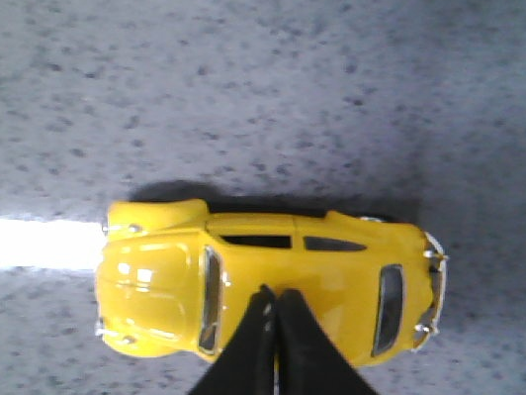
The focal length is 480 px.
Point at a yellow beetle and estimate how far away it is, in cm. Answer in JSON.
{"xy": [181, 269], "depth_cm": 13.4}
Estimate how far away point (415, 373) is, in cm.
17.5
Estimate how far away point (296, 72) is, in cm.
15.9
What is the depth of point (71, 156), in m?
0.160
